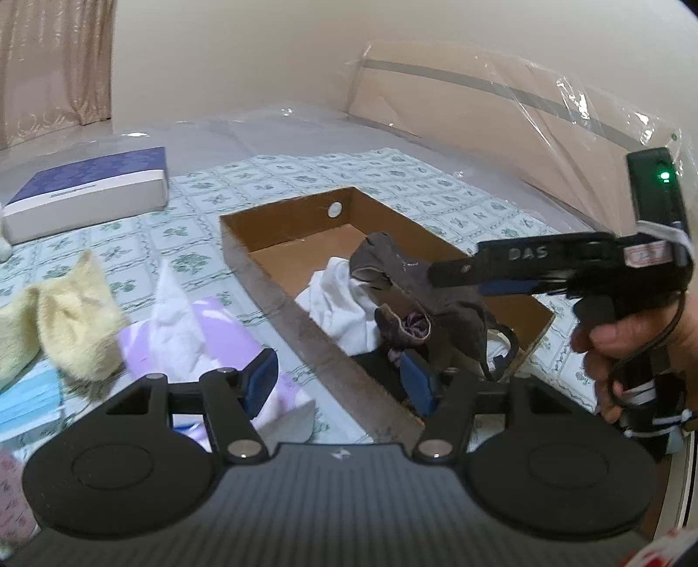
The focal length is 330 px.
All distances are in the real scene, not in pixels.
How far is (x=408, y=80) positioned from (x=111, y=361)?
157.2 centimetres

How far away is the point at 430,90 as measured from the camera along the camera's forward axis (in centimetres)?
124.7

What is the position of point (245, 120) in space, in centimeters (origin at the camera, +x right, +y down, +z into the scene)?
(-37.9, -62.2, 115.0)

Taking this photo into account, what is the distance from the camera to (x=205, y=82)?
1109 millimetres

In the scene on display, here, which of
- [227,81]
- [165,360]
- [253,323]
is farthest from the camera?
[227,81]

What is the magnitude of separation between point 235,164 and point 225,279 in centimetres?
44.2

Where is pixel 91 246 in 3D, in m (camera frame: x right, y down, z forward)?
(-0.376, -0.045, 0.384)

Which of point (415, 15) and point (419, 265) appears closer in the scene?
point (419, 265)

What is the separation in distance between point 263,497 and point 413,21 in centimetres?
179.1

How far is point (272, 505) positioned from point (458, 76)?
149.0 centimetres

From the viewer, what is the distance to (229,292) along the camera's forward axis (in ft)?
1.16

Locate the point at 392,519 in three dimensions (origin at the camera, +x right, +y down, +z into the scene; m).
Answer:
(0.008, 0.038, 0.040)

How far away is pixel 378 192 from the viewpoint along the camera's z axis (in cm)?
66.8

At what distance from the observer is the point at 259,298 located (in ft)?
1.08

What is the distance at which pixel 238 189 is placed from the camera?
0.58 metres

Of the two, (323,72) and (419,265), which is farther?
(323,72)

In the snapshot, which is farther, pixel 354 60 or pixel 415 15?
pixel 354 60

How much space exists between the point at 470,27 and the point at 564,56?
0.45 metres

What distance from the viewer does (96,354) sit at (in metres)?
0.21

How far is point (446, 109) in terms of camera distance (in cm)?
121.6

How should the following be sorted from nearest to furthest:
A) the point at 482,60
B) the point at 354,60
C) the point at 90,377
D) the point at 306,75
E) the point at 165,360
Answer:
the point at 165,360, the point at 90,377, the point at 482,60, the point at 306,75, the point at 354,60

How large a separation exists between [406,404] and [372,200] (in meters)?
0.30

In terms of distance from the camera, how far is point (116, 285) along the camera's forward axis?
0.33 metres
